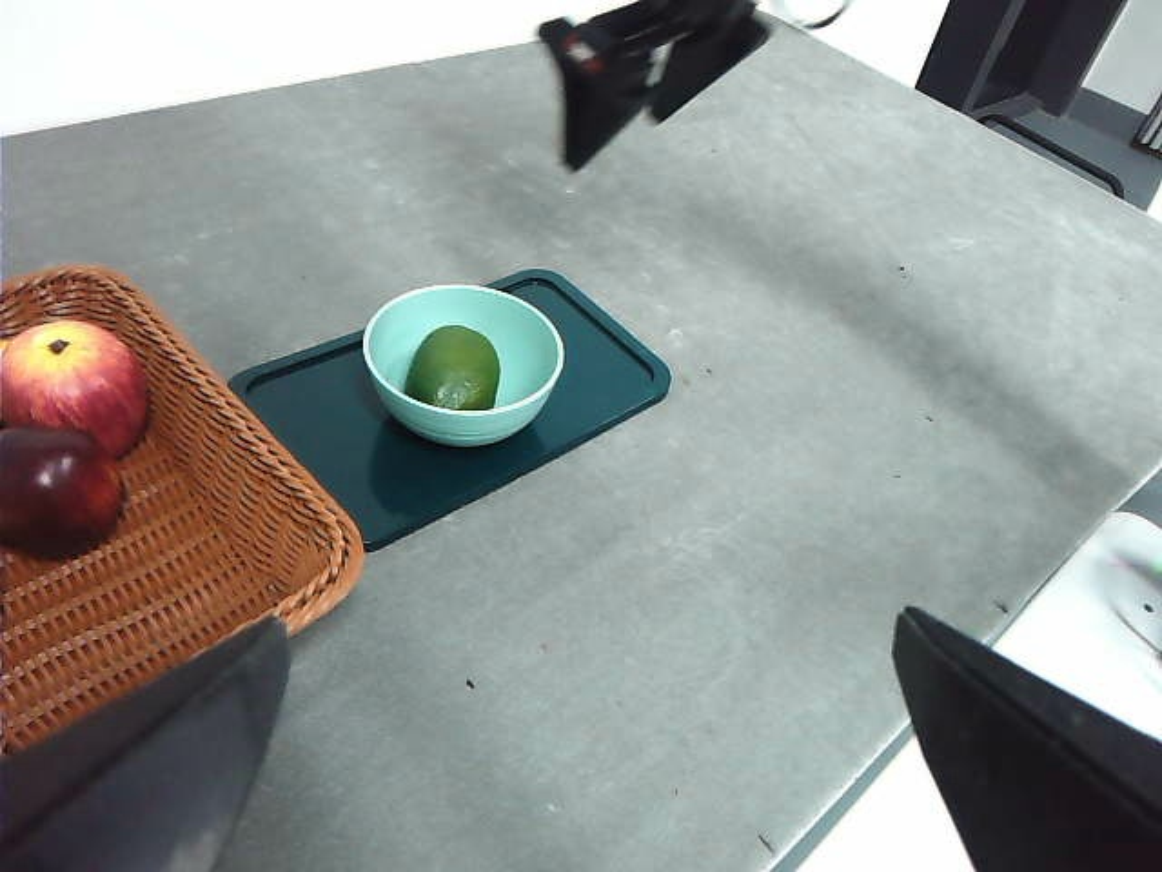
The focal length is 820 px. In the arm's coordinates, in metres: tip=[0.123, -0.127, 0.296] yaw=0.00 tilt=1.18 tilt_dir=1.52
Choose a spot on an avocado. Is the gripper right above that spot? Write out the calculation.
Avocado: pixel (454, 373)
Going straight down, the gripper lands: below the picture
Error right in the picture ~ -0.060 m
Error up in the picture ~ 0.324 m
Picture right, in the arm's axes = (cos(yaw), sin(yaw)) = (cos(0.00), sin(0.00)) = (1.000, 0.000)
Picture up, in the arm's axes = (-sin(yaw), cos(yaw)) = (0.000, 1.000)
Move = error right * picture right + error up * picture up = -0.060 * (1.000, 0.000) + 0.324 * (0.000, 1.000) = (-0.060, 0.324) m
Goal = tip + move = (0.123, -0.127) + (-0.060, 0.324) = (0.063, 0.197) m
Length of the move = sqrt((-0.060)**2 + 0.324**2) = 0.330 m
Lined up (within 0.02 m)? 0.330 >= 0.02, so no
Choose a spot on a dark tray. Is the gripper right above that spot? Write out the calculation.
Dark tray: pixel (396, 482)
Going straight down, the gripper lands: below the picture
Error right in the picture ~ -0.088 m
Error up in the picture ~ 0.271 m
Picture right, in the arm's axes = (cos(yaw), sin(yaw)) = (cos(0.00), sin(0.00)) = (1.000, 0.000)
Picture up, in the arm's axes = (-sin(yaw), cos(yaw)) = (0.000, 1.000)
Move = error right * picture right + error up * picture up = -0.088 * (1.000, 0.000) + 0.271 * (0.000, 1.000) = (-0.088, 0.271) m
Goal = tip + move = (0.123, -0.127) + (-0.088, 0.271) = (0.035, 0.144) m
Length of the move = sqrt((-0.088)**2 + 0.271**2) = 0.285 m
Lined up (within 0.02 m)? 0.285 >= 0.02, so no
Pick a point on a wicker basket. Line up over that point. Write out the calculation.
Wicker basket: pixel (227, 540)
Going straight down, the gripper lands: below the picture
Error right in the picture ~ -0.166 m
Error up in the picture ~ 0.214 m
Picture right, in the arm's axes = (cos(yaw), sin(yaw)) = (cos(0.00), sin(0.00)) = (1.000, 0.000)
Picture up, in the arm's axes = (-sin(yaw), cos(yaw)) = (0.000, 1.000)
Move = error right * picture right + error up * picture up = -0.166 * (1.000, 0.000) + 0.214 * (0.000, 1.000) = (-0.166, 0.214) m
Goal = tip + move = (0.123, -0.127) + (-0.166, 0.214) = (-0.043, 0.087) m
Length of the move = sqrt((-0.166)**2 + 0.214**2) = 0.271 m
Lined up before moving (within 0.02 m)? 0.271 >= 0.02, so no
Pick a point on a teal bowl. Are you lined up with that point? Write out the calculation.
Teal bowl: pixel (527, 340)
Going straight down, the gripper lands: below the picture
Error right in the picture ~ -0.018 m
Error up in the picture ~ 0.365 m
Picture right, in the arm's axes = (cos(yaw), sin(yaw)) = (cos(0.00), sin(0.00)) = (1.000, 0.000)
Picture up, in the arm's axes = (-sin(yaw), cos(yaw)) = (0.000, 1.000)
Move = error right * picture right + error up * picture up = -0.018 * (1.000, 0.000) + 0.365 * (0.000, 1.000) = (-0.018, 0.365) m
Goal = tip + move = (0.123, -0.127) + (-0.018, 0.365) = (0.105, 0.238) m
Length of the move = sqrt((-0.018)**2 + 0.365**2) = 0.365 m
Lined up (within 0.02 m)? 0.365 >= 0.02, so no
